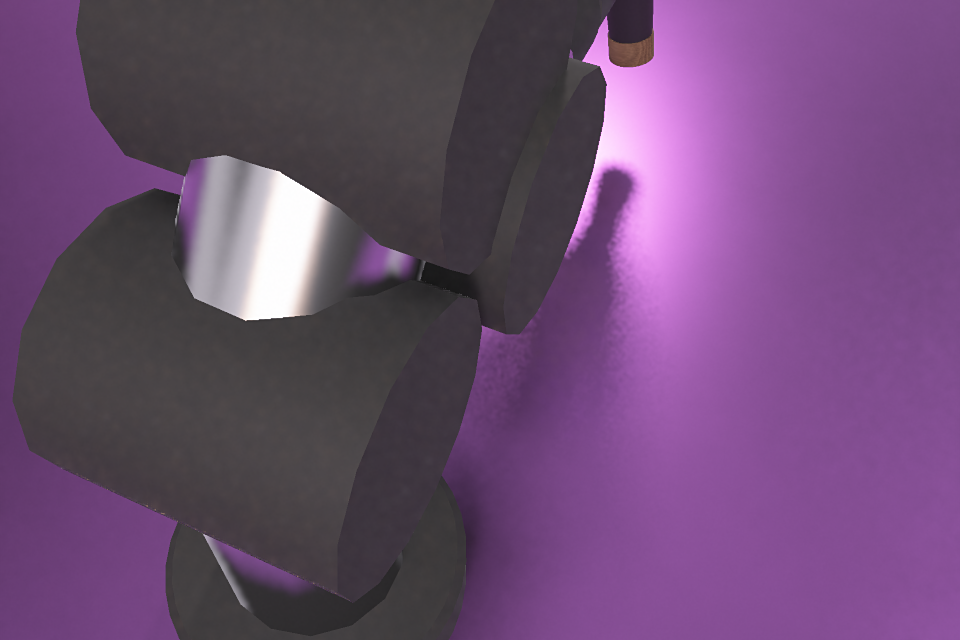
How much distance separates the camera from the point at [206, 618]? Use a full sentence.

Seen from the camera, the point at [206, 618] lies at a depth of 15.5 in.

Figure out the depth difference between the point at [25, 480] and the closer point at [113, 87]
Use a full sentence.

Relative to the point at [113, 87], the point at [25, 480] is further back by 8.4 in.

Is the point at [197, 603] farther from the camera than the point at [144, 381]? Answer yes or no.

yes

